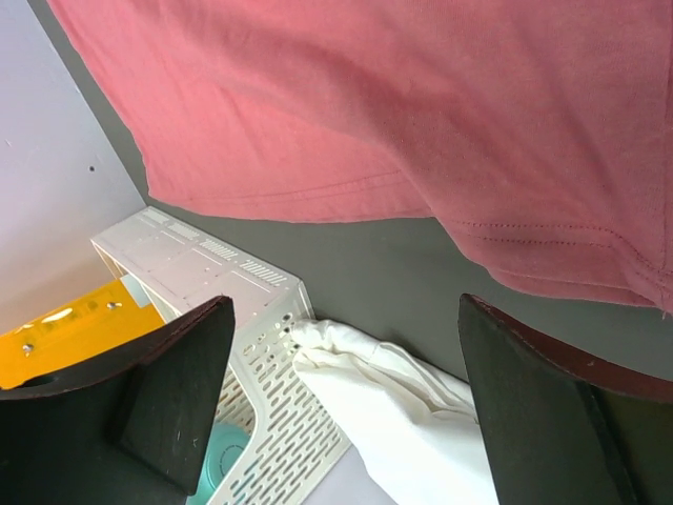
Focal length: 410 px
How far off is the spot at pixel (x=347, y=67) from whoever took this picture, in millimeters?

approx. 179 millimeters

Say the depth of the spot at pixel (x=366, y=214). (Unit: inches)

approx. 9.4 inches

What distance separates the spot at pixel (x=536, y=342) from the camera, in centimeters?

approx. 9.8 centimeters

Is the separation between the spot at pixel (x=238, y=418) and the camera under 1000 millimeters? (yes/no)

yes

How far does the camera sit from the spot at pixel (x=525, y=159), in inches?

approx. 6.0 inches

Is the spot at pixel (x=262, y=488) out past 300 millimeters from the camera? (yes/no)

yes

